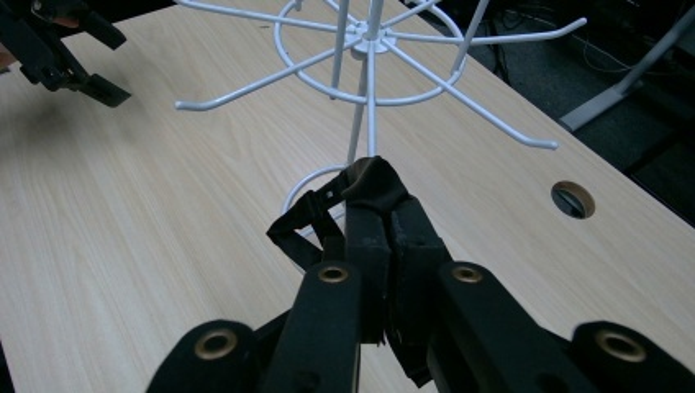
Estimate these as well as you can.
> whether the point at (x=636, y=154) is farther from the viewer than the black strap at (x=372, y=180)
yes
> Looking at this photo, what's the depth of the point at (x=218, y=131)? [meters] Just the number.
0.401
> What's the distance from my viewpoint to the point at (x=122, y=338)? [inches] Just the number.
11.2
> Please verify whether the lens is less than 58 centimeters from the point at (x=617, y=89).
no
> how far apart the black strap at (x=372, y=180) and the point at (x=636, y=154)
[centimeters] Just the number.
156.8
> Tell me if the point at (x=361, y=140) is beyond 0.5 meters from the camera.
no
